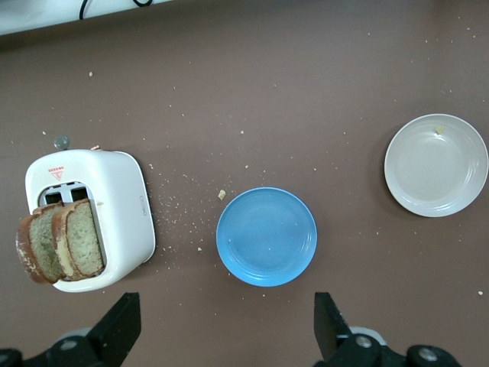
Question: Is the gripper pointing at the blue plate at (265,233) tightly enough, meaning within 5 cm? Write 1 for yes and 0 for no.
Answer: 0

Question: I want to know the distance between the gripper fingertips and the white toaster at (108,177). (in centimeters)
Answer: About 36.9 cm from the white toaster at (108,177).

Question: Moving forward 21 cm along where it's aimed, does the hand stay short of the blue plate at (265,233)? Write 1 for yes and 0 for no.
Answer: 1

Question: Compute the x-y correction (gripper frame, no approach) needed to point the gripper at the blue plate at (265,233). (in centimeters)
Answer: Go 4.6 cm to the right and 6.9 cm down.

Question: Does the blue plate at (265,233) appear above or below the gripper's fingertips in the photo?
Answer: The blue plate at (265,233) appears above the gripper's fingertips in the photo.

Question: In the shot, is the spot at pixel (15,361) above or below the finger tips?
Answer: In the shot, the spot at pixel (15,361) is below the finger tips.

